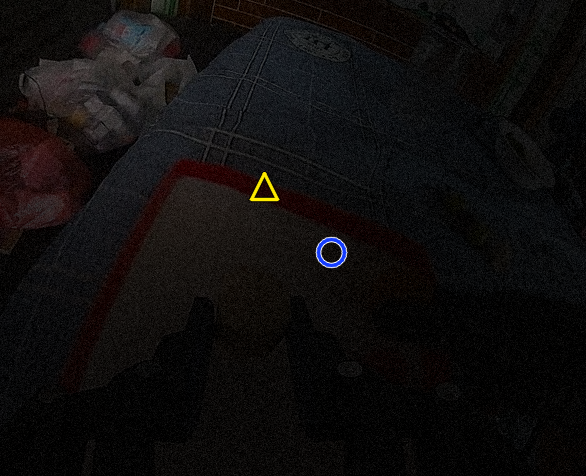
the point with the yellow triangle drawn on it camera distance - 22.1 cm
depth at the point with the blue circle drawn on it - 24.2 cm
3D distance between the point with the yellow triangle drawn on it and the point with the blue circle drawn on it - 6.9 cm
